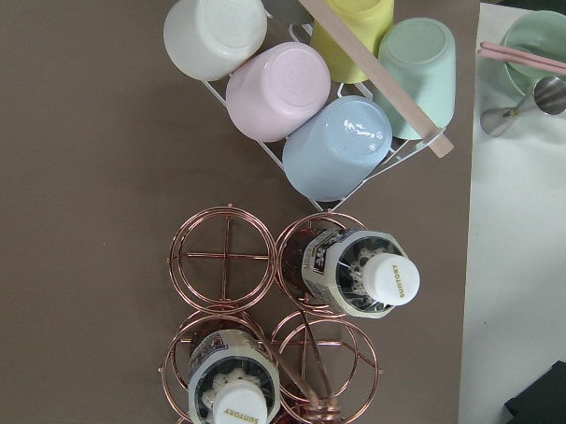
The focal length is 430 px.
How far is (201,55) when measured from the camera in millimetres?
329

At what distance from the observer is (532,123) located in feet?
2.014

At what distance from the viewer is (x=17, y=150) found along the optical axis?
1.476ft

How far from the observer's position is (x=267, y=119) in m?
0.334

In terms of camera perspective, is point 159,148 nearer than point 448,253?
Yes

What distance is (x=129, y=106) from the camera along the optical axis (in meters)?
0.468

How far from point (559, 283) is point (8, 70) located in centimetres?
73.4

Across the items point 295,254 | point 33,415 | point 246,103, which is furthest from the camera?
point 33,415

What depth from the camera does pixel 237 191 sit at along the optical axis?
1.566 feet

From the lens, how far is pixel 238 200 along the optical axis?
477 mm

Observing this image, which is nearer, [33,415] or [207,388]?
[207,388]

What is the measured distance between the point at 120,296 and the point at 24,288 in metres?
0.096

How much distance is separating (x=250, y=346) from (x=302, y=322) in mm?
137

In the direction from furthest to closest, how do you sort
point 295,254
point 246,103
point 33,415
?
1. point 33,415
2. point 295,254
3. point 246,103

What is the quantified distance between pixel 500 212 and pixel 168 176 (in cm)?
44.2

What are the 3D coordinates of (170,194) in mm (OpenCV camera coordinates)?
(-121, -19, 467)

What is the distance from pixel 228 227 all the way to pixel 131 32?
9.45 inches

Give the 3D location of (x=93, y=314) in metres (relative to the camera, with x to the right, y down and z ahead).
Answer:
(-0.196, 0.106, 0.448)

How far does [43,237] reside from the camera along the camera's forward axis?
1.466 ft

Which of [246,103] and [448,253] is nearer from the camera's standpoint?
[246,103]

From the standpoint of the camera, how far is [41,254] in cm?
44.5

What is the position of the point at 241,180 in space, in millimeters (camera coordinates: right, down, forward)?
(-46, -35, 479)

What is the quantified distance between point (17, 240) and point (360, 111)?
1.203 feet
